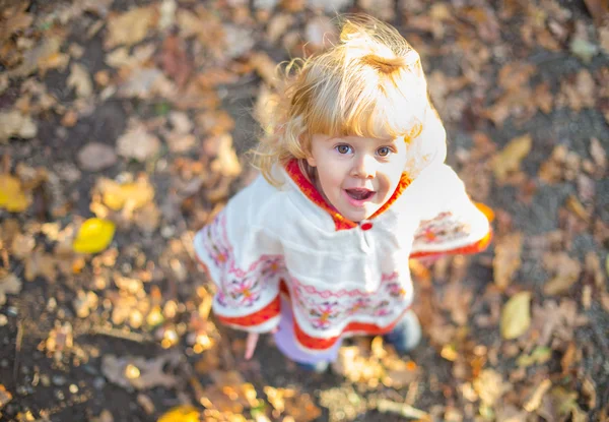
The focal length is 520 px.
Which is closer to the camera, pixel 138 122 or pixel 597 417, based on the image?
pixel 597 417

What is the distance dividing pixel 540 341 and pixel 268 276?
1.34 metres

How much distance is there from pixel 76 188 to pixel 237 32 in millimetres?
1165

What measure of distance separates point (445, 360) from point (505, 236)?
2.14 ft

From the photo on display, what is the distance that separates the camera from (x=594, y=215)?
2492mm

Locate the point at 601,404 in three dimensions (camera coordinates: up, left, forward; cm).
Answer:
(-80, -123, 217)

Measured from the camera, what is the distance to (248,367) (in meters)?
2.23

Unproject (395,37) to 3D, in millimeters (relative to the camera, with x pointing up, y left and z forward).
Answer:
(418, -219, 1255)

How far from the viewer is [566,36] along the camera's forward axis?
2838 millimetres

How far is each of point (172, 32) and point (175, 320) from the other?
153 cm

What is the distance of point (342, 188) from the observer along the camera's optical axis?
1.20 metres

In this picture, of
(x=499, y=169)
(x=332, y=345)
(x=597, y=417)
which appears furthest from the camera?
(x=499, y=169)

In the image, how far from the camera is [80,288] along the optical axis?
2289 mm

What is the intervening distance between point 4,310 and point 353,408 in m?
1.55

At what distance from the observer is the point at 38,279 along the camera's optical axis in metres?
2.29

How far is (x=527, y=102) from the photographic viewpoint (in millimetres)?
2699

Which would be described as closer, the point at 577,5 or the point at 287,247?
the point at 287,247

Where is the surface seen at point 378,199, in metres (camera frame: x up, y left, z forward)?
(0.03, -0.17, 1.23)

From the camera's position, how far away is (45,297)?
227 cm

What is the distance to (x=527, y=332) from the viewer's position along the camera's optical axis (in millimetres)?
2285

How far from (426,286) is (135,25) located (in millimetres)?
2007

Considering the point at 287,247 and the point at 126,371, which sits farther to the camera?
the point at 126,371

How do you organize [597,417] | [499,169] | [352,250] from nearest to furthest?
[352,250] < [597,417] < [499,169]
